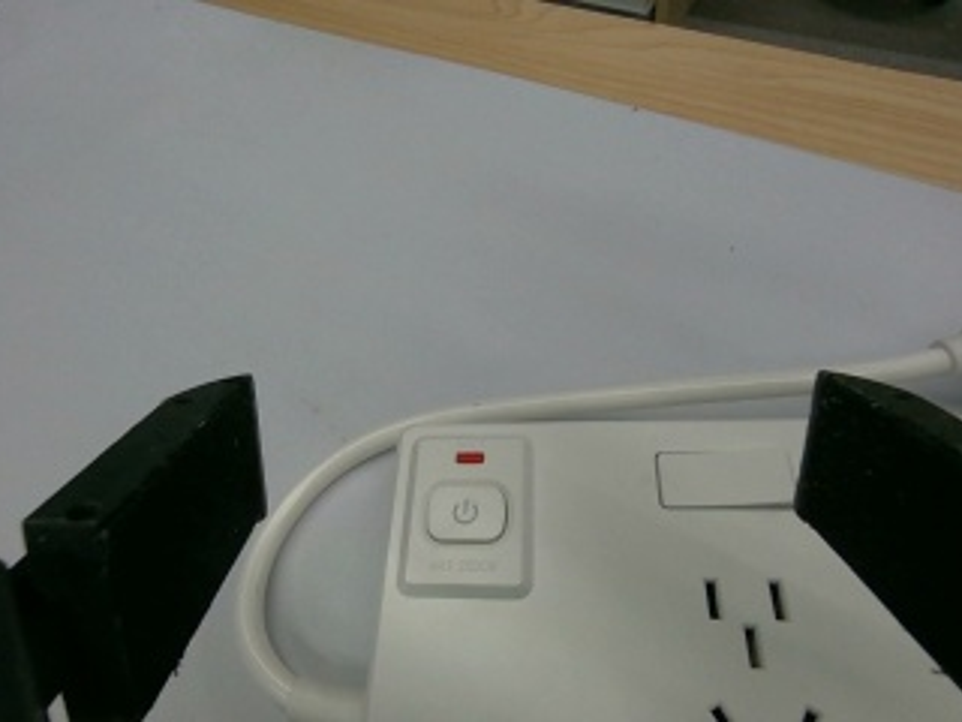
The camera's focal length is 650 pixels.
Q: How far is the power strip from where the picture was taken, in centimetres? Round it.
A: 14 centimeters
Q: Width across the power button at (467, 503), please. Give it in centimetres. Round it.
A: 2 centimeters
